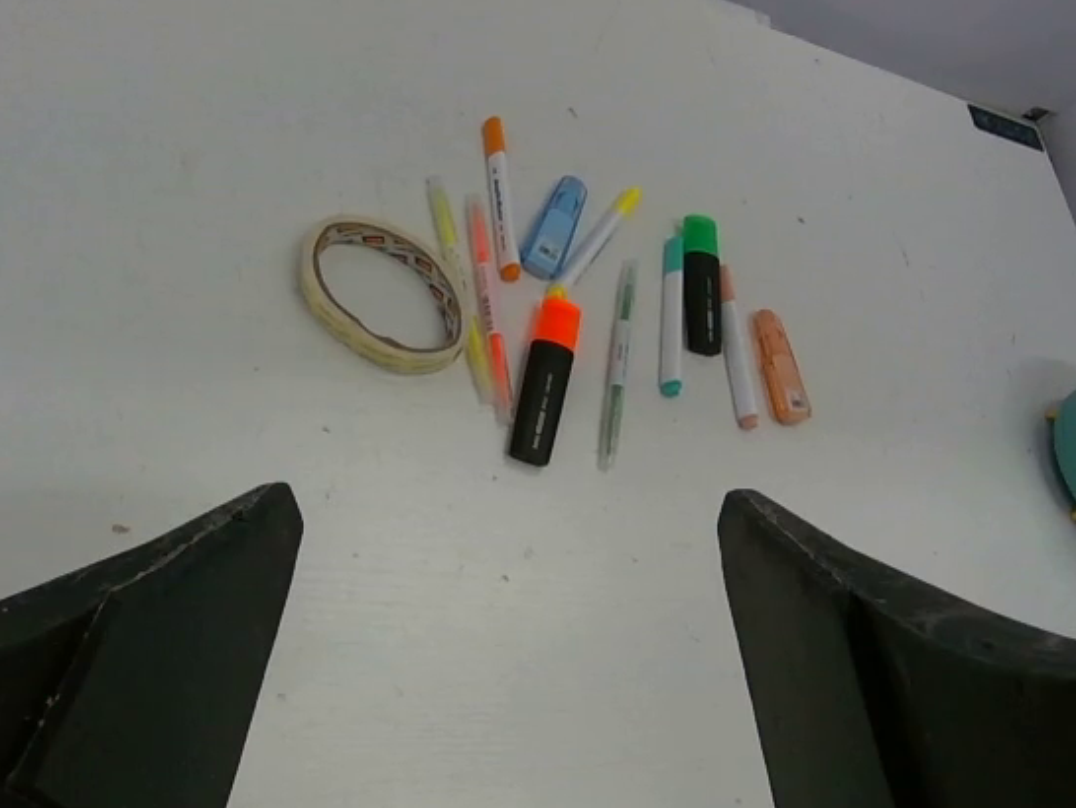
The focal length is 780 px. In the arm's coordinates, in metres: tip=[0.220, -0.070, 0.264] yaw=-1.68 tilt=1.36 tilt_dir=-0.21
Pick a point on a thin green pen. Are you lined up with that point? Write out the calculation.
Thin green pen: pixel (619, 345)
Where the gripper would land if lowered straight down: (298, 669)
Offset right in the picture ≈ 0.169 m
Offset up in the picture ≈ 0.205 m
Picture right, in the arm's axes = (cos(yaw), sin(yaw)) = (cos(-1.68), sin(-1.68)) = (-0.109, -0.994)
Picture up, in the arm's axes = (-sin(yaw), cos(yaw)) = (0.994, -0.109)
Move = offset right × picture right + offset up × picture up = 0.169 × (-0.109, -0.994) + 0.205 × (0.994, -0.109) = (0.185, -0.190) m
New position = tip + move = (0.220, -0.070) + (0.185, -0.190) = (0.405, -0.260) m
Distance to move = √(0.185² + (-0.190)²) = 0.265 m
Lined up (within 0.02 m)? 0.265 ≥ 0.02, so no
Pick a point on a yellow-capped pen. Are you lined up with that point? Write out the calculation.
Yellow-capped pen: pixel (475, 349)
Where the gripper would land if lowered straight down: (298, 669)
Offset right in the picture ≈ 0.075 m
Offset up in the picture ≈ 0.182 m
Picture right, in the arm's axes = (cos(yaw), sin(yaw)) = (cos(-1.68), sin(-1.68)) = (-0.109, -0.994)
Picture up, in the arm's axes = (-sin(yaw), cos(yaw)) = (0.994, -0.109)
Move = offset right × picture right + offset up × picture up = 0.075 × (-0.109, -0.994) + 0.182 × (0.994, -0.109) = (0.173, -0.094) m
New position = tip + move = (0.220, -0.070) + (0.173, -0.094) = (0.393, -0.164) m
Distance to move = √(0.173² + (-0.094)²) = 0.197 m
Lined up (within 0.02 m)? 0.197 ≥ 0.02, so no
